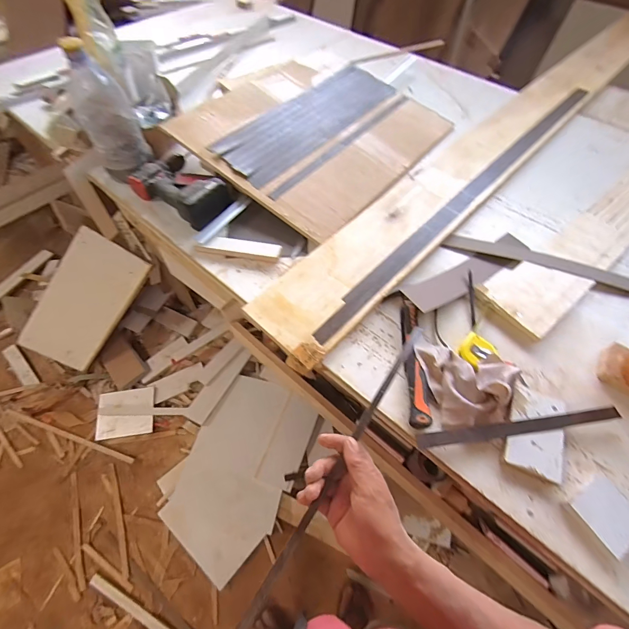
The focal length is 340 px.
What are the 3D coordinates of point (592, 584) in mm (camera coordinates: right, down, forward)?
(368, 357, 453)

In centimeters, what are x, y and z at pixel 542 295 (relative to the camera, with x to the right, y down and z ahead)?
(44.3, -3.8, 66.6)

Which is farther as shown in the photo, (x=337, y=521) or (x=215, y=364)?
(x=215, y=364)

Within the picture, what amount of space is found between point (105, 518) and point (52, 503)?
206 millimetres

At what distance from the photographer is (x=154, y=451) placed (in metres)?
1.273

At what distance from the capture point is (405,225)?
0.758 metres

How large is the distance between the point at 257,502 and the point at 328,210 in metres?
0.962

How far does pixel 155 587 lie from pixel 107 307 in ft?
3.161

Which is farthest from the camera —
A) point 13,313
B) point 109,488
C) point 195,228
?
point 13,313

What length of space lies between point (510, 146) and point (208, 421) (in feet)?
4.154

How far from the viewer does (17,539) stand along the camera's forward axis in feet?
3.671

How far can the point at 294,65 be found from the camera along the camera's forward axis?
1.002 meters

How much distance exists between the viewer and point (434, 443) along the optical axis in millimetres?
528

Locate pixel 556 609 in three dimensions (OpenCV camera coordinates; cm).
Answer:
(41.7, 50.8, 59.1)

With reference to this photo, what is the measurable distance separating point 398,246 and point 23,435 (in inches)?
60.85

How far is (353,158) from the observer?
34.44 inches

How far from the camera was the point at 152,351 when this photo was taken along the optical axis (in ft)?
5.080

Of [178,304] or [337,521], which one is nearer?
[337,521]

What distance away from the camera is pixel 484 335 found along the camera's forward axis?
64.9 centimetres

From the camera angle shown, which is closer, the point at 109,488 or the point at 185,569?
the point at 185,569

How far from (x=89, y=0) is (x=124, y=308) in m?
0.928

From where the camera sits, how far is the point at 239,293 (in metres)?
0.695

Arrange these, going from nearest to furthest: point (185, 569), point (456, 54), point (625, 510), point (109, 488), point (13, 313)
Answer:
point (625, 510) < point (185, 569) < point (109, 488) < point (13, 313) < point (456, 54)
